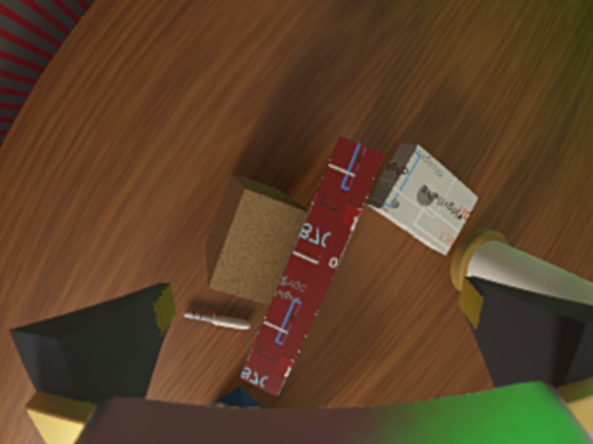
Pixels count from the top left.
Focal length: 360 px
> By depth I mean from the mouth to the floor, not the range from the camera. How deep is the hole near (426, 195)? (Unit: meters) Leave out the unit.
0.012
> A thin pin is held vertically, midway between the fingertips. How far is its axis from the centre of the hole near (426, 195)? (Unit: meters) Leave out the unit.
0.180
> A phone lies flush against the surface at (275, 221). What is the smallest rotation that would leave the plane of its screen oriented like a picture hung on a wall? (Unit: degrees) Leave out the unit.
90
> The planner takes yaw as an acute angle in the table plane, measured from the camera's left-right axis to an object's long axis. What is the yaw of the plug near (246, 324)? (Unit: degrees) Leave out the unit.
18
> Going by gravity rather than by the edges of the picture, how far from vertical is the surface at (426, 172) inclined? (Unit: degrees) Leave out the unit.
90
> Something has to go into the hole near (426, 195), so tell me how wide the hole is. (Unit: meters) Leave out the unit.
0.023
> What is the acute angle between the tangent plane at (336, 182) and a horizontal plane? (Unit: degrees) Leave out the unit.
28
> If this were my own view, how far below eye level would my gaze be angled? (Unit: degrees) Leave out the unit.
69
